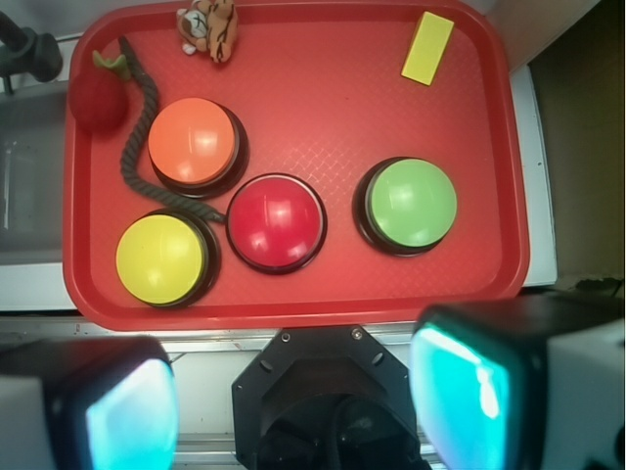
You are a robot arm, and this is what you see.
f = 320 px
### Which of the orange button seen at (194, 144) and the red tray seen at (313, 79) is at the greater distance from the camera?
red tray

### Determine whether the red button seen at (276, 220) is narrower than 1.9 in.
No.

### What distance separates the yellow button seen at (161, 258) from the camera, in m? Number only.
0.235

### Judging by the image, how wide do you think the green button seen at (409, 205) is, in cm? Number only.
7.2

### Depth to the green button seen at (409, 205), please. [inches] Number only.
10.2

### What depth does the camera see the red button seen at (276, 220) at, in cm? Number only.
24.9

